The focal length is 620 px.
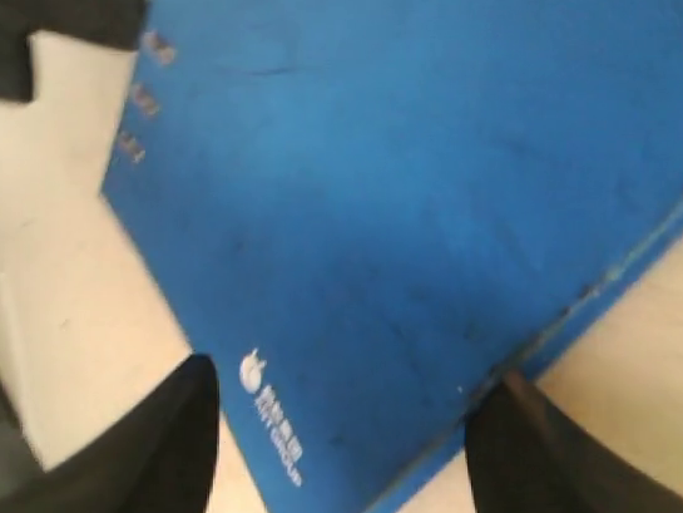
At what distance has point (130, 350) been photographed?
27.1 centimetres

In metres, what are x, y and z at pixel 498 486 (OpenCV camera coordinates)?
(0.024, 0.035, 0.097)

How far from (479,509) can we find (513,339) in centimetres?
3.0

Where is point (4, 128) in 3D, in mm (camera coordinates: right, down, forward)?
(-209, -79, 384)

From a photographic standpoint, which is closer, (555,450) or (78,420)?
(555,450)

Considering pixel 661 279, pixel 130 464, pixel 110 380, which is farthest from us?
pixel 110 380

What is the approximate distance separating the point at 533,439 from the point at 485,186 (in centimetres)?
4.4

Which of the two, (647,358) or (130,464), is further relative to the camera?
(647,358)

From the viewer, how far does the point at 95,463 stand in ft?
0.264

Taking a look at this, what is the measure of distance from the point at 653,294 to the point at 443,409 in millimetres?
42

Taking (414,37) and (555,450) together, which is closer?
(555,450)

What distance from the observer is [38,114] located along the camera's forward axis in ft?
1.092

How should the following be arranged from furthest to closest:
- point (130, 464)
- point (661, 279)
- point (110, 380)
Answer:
point (110, 380)
point (661, 279)
point (130, 464)

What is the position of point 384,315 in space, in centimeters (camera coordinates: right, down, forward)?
(0.9, 1.2, 12.6)

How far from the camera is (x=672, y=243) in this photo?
101 mm

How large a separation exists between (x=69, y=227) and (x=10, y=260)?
0.380 feet

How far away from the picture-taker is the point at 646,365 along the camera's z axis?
4.23 inches

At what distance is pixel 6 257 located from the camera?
406mm

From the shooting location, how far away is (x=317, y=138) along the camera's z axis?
0.450 ft

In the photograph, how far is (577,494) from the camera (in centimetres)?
7.4

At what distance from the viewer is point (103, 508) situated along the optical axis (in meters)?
0.070

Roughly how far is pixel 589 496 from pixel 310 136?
0.304 feet
